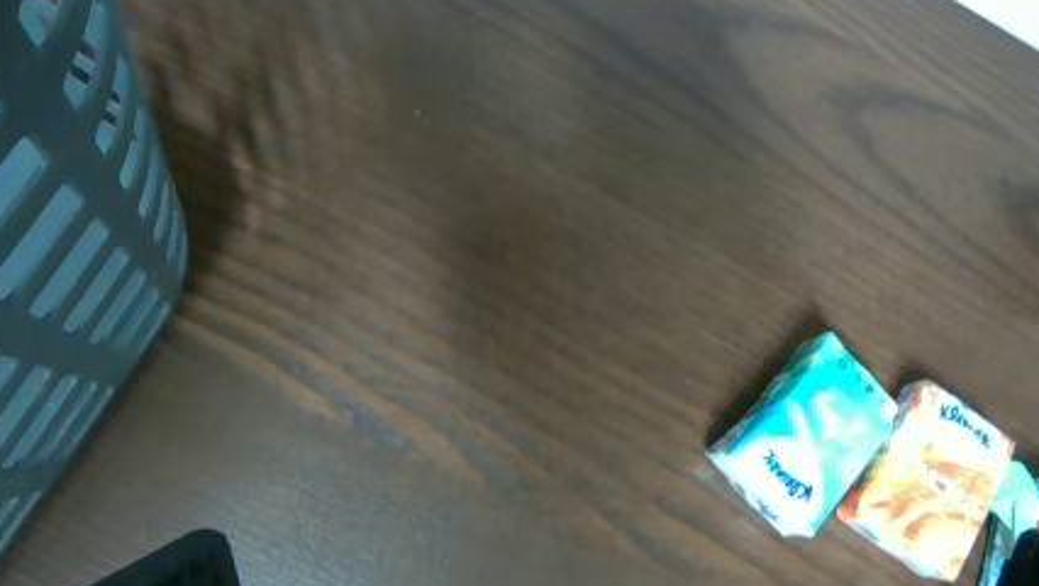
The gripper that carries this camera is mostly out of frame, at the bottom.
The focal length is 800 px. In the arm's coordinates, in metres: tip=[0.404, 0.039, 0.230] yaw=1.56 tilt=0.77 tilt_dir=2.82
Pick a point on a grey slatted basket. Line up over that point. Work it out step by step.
Grey slatted basket: at (8, 242)
Going straight down, the gripper lands at: (438, 532)
Gap right in the image ≈ -0.106 m
Gap up in the image ≈ 0.061 m
Image right, in the arm's axes = (cos(yaw), sin(yaw)) = (cos(1.56), sin(1.56)) = (0.011, 1.000)
Image up, in the arm's axes = (-sin(yaw), cos(yaw)) = (-1.000, 0.011)
Move = gap right × image right + gap up × image up = -0.106 × (0.011, 1.000) + 0.061 × (-1.000, 0.011) = (-0.062, -0.105) m
Goal = tip + move = (0.404, 0.039) + (-0.062, -0.105) = (0.342, -0.066) m
Distance to move = √((-0.062)² + (-0.105)²) = 0.122 m
Already lined up (within 0.02 m)? 0.122 ≥ 0.02, so no
